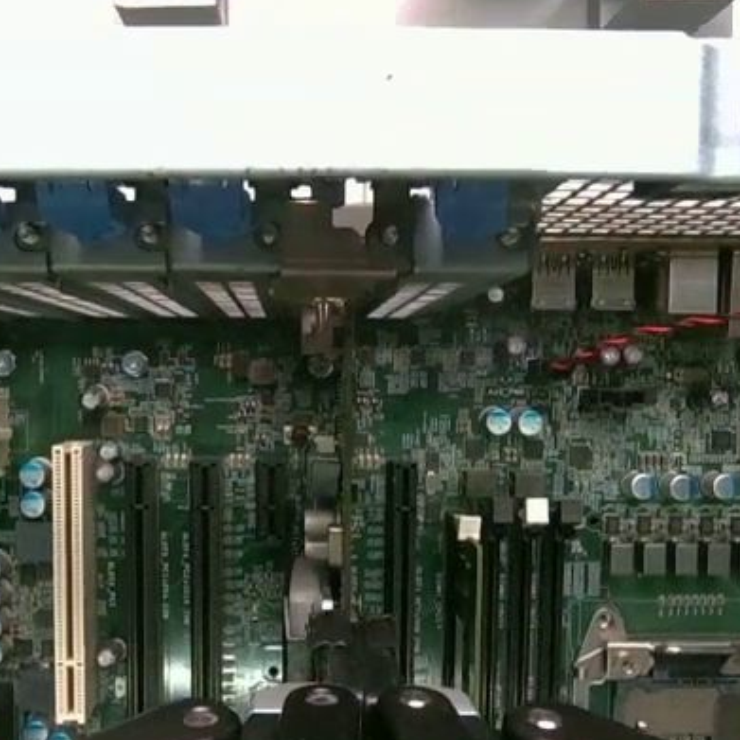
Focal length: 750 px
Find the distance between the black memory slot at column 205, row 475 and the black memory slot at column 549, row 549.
111 mm
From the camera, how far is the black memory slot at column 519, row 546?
236 mm
